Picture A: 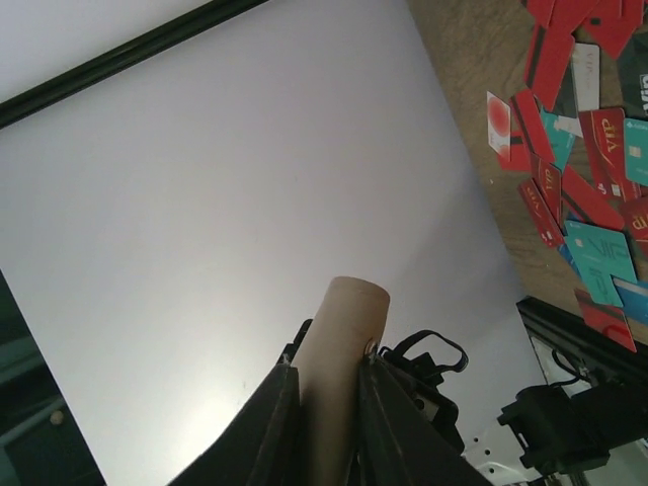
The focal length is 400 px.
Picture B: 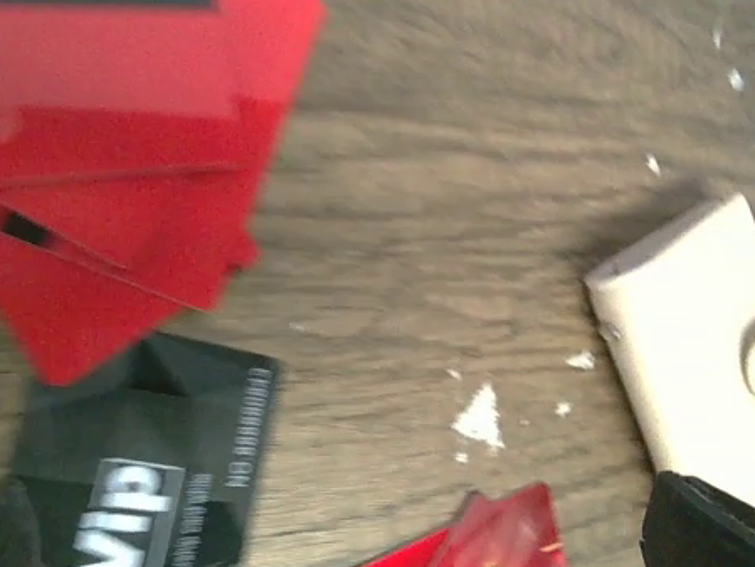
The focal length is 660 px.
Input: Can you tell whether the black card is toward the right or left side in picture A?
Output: right
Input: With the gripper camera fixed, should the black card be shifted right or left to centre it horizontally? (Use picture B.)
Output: right
